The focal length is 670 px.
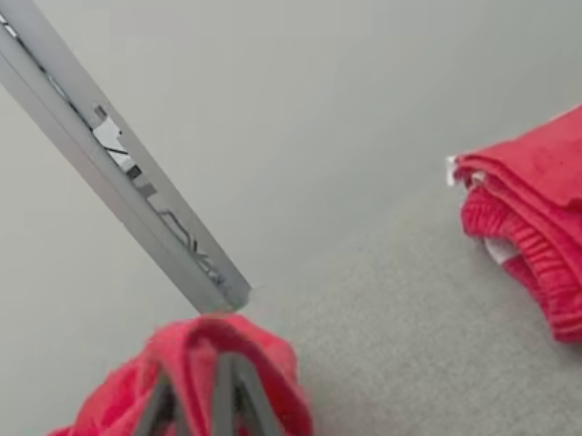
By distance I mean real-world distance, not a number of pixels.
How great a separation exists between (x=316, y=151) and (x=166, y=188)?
0.532 feet

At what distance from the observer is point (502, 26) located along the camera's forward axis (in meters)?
0.726

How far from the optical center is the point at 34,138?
669 mm

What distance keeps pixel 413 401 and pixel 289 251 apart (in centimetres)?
49.5

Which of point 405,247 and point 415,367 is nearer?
point 415,367

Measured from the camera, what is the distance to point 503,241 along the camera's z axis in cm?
31.1

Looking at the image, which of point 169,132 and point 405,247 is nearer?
point 405,247

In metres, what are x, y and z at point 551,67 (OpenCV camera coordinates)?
(0.259, -0.148, 0.748)

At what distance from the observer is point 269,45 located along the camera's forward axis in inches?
27.24

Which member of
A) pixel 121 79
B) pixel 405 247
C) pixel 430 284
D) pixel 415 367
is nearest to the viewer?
pixel 415 367

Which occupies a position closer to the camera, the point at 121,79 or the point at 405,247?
the point at 405,247

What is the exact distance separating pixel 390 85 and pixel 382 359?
1.524ft

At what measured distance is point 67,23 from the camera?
65.2 centimetres

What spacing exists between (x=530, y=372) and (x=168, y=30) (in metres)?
0.523

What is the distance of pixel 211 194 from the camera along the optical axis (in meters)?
0.729

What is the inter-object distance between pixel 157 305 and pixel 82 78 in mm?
254

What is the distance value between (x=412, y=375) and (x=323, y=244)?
482mm

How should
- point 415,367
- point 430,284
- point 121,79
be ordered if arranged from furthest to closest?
point 121,79 → point 430,284 → point 415,367

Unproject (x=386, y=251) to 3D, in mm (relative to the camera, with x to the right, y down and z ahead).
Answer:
(54, 20, 404)

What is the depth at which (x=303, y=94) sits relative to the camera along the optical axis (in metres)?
0.712

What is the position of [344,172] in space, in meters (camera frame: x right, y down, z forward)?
(0.054, -0.047, 0.746)

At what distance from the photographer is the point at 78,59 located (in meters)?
0.663

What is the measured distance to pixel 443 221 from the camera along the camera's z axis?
39.3 cm
